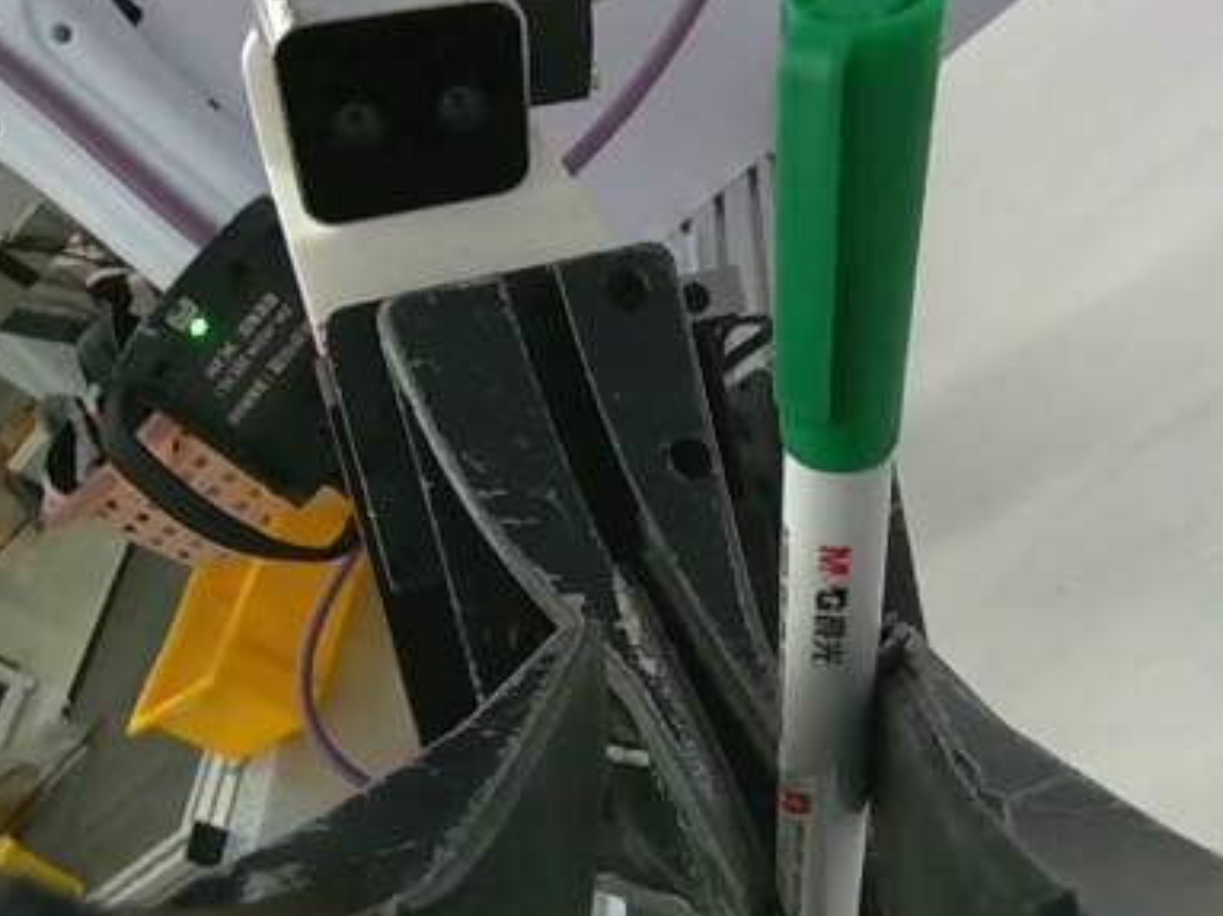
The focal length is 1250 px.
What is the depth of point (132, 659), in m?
4.05
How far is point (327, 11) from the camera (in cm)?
19.3
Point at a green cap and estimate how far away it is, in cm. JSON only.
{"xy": [860, 17], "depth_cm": 8.3}
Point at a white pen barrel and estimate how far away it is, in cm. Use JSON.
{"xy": [838, 512], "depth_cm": 10.9}
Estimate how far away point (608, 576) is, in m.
0.18
